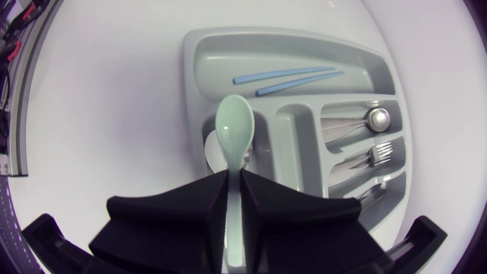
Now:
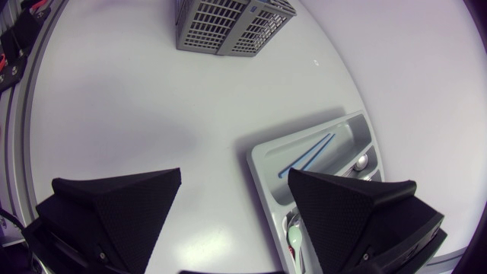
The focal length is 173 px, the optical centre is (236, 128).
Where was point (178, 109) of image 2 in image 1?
[142, 14]
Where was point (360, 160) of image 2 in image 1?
[379, 118]
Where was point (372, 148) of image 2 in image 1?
[395, 103]
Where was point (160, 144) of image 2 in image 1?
[118, 38]
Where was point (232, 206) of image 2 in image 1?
[159, 98]
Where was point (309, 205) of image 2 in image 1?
on the gripper
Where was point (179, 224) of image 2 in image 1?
[105, 105]
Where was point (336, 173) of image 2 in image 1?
[320, 93]
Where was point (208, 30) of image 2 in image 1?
out of view
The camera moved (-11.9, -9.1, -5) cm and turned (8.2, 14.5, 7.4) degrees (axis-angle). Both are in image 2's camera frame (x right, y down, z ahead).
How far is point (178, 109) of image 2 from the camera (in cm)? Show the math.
Match in image 1: (142, 14)
Lens distortion: too large to triangulate
Depth by eye ≈ 20.5 cm
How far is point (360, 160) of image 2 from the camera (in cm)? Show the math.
Match in image 1: (379, 118)
Lens distortion: too large to triangulate
Depth by eye ≈ 34.0 cm
